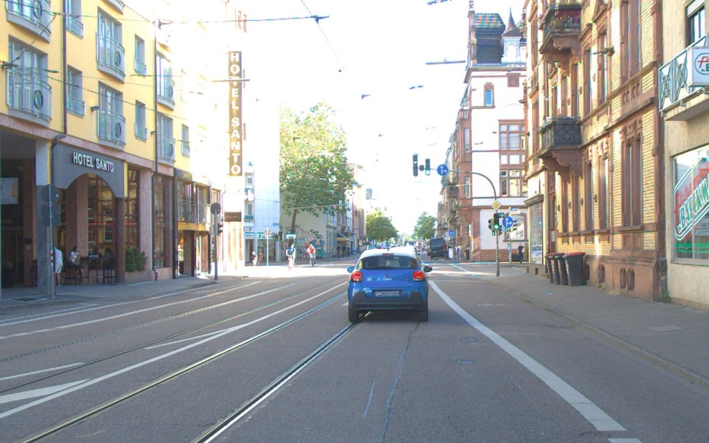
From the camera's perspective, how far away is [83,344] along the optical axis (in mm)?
14774

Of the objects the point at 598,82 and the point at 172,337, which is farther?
the point at 598,82

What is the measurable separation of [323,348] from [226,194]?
40.8 m

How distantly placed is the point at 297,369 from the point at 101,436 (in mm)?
4061

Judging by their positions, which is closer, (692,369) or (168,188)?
(692,369)

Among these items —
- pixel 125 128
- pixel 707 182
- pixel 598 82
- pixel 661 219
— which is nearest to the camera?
pixel 707 182

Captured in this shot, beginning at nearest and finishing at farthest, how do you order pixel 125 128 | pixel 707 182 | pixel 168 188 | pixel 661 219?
pixel 707 182 < pixel 661 219 < pixel 125 128 < pixel 168 188

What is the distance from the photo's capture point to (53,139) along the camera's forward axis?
2877cm

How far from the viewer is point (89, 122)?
31.7 meters

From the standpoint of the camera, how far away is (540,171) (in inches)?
1466

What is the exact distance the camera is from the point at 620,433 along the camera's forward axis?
6764 millimetres

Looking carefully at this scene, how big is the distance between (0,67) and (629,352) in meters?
20.2

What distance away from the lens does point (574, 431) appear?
6.92 meters

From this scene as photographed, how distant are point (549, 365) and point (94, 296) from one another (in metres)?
22.3

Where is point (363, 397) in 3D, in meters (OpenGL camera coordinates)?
(0.09, -1.75, -8.66)

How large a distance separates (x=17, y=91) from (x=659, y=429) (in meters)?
23.5

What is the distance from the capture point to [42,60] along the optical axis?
28440 millimetres

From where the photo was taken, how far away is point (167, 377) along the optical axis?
10.4 m

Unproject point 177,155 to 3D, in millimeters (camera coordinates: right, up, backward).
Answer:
(-8820, 3154, -42559)

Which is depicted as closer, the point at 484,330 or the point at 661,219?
the point at 484,330

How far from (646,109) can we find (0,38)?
18307mm

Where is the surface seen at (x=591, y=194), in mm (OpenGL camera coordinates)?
(8124, 888, -28189)

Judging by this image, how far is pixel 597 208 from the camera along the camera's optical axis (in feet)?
87.1
